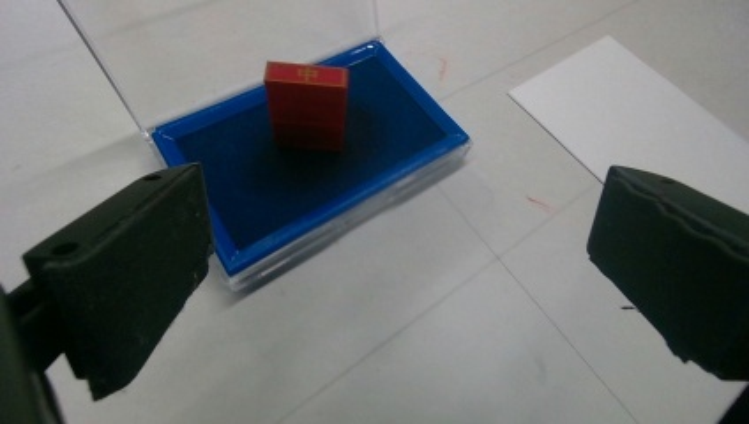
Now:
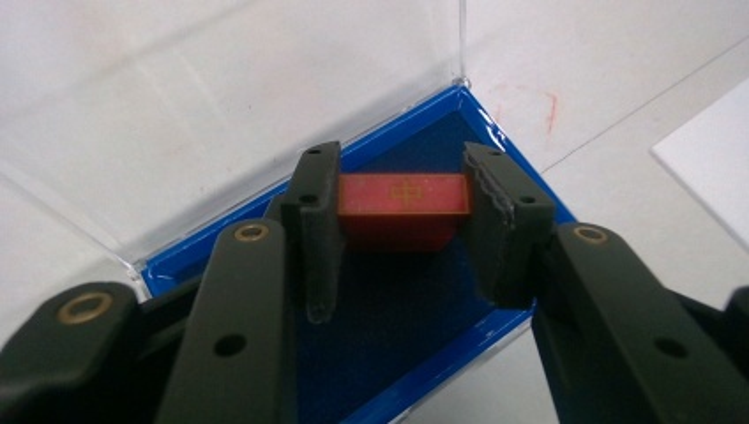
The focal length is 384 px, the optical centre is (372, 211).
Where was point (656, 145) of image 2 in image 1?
[511, 90]
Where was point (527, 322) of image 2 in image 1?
[421, 186]
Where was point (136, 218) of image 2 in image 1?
[144, 118]
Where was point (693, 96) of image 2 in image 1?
[535, 64]
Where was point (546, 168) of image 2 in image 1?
[439, 99]
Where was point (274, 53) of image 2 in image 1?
[250, 25]
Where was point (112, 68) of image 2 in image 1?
[129, 26]
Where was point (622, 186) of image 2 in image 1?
[488, 112]
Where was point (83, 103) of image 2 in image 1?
[106, 46]
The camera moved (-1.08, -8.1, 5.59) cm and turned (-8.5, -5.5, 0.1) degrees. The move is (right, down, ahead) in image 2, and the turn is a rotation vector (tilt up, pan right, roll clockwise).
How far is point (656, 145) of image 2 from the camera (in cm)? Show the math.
Same point in image 1: (511, 90)
Lens distortion: small
Without the rotation = (511, 90) rotated by (8.5, 5.5, -0.1) degrees = (565, 17)
Parallax in y = 17 − 145 = -128 px
Pixels from centre = 17 − 211 = -194 px
Depth = (focal length × move down − pixels from centre × move ahead) / parallax = (384 × (-8.1) − (-194) × 5.59) / (-128) = (-3110.4 − (-1084.46)) / (-128) = -2025.94 / (-128) = 15.8 cm
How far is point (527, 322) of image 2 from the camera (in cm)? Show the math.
Same point in image 1: (421, 186)
Lens distortion: small
Without the rotation = (421, 186) rotated by (8.5, 5.5, -0.1) degrees = (460, 127)
Parallax in y = 127 − 322 = -195 px
Pixels from centre = 127 − 211 = -84 px
Depth = (focal length × move down − pixels from centre × move ahead) / parallax = (384 × (-8.1) − (-84) × 5.59) / (-195) = (-3110.4 − (-469.56)) / (-195) = -2640.84 / (-195) = 13.5 cm
